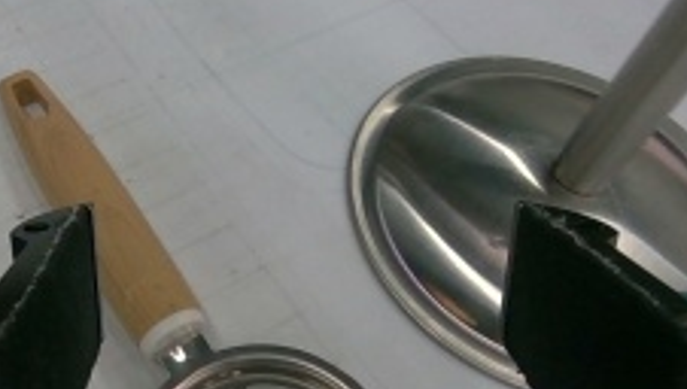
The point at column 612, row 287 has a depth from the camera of 84 mm.
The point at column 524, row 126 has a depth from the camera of 260 mm.
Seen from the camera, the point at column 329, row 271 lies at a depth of 215 mm.
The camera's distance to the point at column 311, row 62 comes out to 272 mm.
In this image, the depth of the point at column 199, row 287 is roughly 202 mm.
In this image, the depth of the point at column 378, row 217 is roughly 229 mm.
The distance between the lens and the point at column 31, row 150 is 207 mm.
